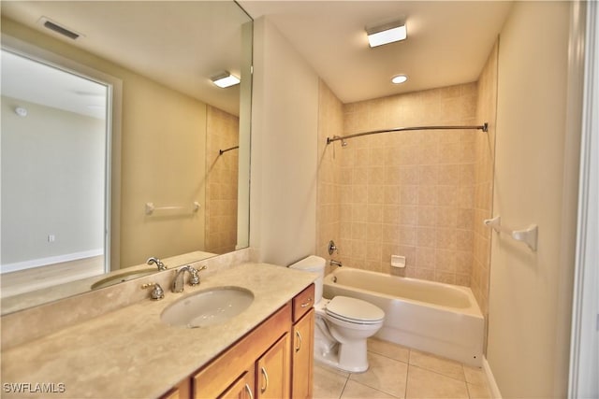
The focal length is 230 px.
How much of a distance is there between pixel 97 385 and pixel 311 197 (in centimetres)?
193

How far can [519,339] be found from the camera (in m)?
1.18

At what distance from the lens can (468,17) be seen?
1.56 m

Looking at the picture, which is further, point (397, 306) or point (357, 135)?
point (357, 135)

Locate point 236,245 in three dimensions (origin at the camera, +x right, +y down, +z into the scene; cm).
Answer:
(-43, 32, 160)

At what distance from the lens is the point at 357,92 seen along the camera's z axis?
2.73 meters

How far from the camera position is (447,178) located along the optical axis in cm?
250

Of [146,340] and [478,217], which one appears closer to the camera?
[146,340]

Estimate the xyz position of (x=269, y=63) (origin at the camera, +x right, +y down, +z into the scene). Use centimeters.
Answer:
(-22, -97, 165)

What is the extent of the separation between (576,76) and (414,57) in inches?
59.4

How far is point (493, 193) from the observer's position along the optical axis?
1.74m

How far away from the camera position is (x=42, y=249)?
811 mm

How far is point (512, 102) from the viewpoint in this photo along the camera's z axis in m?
1.39

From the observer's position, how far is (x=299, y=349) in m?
1.21

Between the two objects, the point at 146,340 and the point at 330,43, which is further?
the point at 330,43

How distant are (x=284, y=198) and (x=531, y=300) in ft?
4.97

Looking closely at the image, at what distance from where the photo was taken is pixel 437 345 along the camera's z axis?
6.40 ft

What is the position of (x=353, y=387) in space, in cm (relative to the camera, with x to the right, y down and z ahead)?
(37, 131, 162)

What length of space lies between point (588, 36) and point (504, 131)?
0.90 meters

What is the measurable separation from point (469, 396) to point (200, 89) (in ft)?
8.71

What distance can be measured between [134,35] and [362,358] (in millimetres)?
2460

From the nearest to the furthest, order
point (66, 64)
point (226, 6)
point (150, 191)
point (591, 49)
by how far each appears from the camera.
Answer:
point (591, 49), point (66, 64), point (150, 191), point (226, 6)

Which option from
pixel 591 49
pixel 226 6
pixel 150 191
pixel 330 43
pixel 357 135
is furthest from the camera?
pixel 357 135
